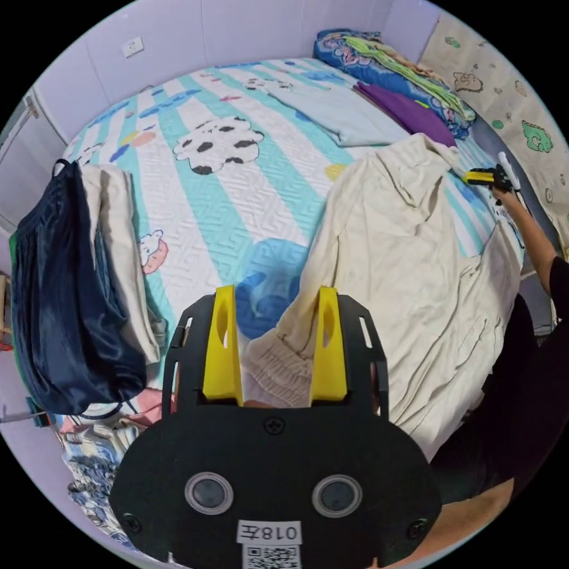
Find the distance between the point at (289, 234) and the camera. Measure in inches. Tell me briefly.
9.9 inches.
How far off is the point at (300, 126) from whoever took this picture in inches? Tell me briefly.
Depth: 12.4 inches.
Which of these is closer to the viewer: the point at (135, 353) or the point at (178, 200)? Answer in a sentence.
The point at (135, 353) is closest.
